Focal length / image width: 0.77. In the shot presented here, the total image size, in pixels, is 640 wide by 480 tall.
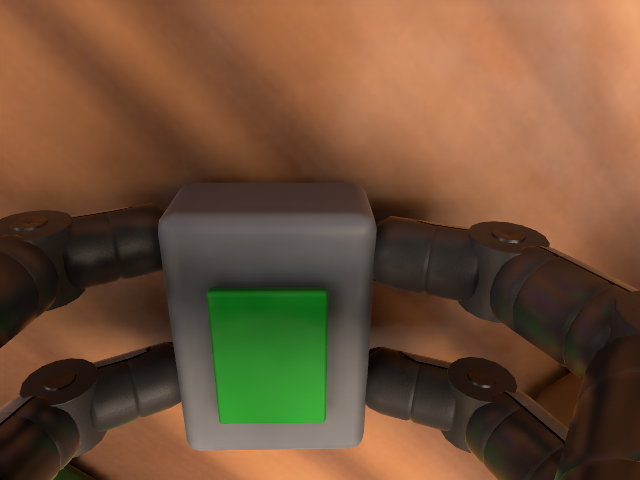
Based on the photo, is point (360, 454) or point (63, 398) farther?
point (360, 454)

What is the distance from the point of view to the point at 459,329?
0.483 ft

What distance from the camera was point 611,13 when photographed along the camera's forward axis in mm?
112

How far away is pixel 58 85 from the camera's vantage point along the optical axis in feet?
0.374

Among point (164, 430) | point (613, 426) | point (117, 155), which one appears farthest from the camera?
point (164, 430)

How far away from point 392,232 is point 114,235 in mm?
59

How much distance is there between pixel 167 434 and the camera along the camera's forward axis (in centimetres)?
16.1

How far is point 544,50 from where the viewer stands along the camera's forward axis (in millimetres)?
114

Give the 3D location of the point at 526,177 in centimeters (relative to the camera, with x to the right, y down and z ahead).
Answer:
(5.3, -1.6, 12.8)

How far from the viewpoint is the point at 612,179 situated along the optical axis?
129mm

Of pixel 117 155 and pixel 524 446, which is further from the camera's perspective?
pixel 117 155

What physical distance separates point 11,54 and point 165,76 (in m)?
0.034

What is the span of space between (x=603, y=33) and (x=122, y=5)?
4.22 inches

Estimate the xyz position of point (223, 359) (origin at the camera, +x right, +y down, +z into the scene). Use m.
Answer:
(-0.021, 0.026, 0.109)

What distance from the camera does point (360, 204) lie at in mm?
108

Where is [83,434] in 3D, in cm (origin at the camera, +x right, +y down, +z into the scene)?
(-5.3, 4.4, 11.3)

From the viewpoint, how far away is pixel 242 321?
4.15 inches

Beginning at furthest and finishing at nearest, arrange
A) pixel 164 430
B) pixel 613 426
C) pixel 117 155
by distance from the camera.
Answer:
pixel 164 430
pixel 117 155
pixel 613 426

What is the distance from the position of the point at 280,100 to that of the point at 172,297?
0.051 meters

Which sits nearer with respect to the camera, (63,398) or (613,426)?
(613,426)

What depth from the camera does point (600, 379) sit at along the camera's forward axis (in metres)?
0.068

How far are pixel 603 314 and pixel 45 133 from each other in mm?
123

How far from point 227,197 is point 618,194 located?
10.1 centimetres
